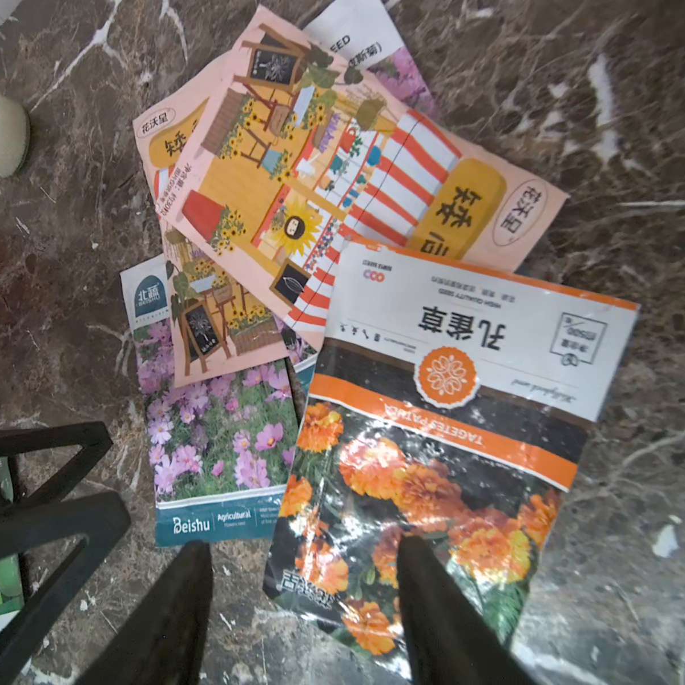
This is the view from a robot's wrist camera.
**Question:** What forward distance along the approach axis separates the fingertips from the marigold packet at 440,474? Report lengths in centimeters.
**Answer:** 6.4cm

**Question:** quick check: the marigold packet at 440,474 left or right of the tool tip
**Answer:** Right

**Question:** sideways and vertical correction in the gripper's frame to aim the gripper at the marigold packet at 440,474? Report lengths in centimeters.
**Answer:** 5.9cm to the right and 3.6cm down

